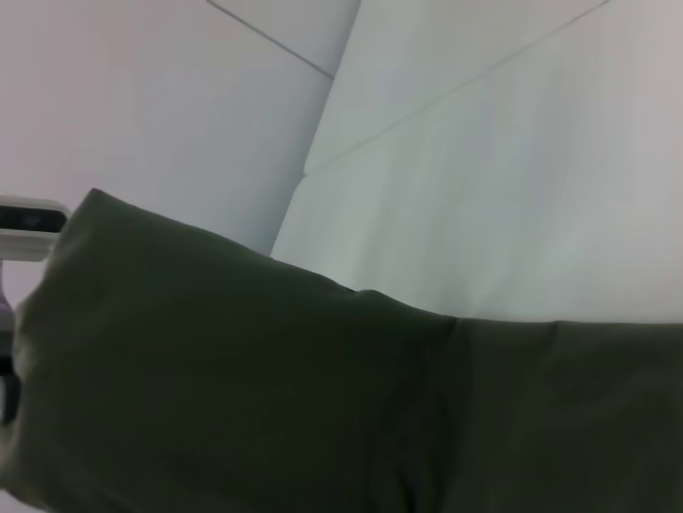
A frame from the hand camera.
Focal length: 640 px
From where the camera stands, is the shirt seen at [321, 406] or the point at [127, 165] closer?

Pretty sure it's the shirt seen at [321, 406].

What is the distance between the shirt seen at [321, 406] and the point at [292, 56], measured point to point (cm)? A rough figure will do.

Looks like 88 cm.

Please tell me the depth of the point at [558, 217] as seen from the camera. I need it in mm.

Roughly 454 mm from the viewpoint.

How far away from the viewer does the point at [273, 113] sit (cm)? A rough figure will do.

112 cm or so.

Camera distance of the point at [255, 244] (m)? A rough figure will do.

Somewhere near 1.10 m.

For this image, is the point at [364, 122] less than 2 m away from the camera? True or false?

true

